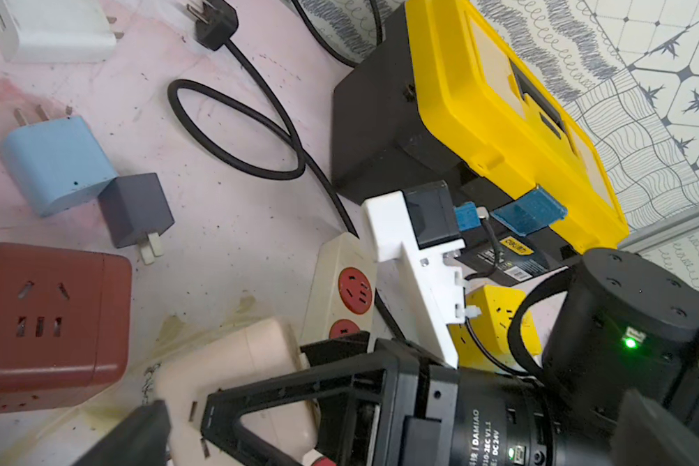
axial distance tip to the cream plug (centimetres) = 9.5
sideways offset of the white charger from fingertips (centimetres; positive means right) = -21.8
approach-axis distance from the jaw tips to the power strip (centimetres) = 23.4
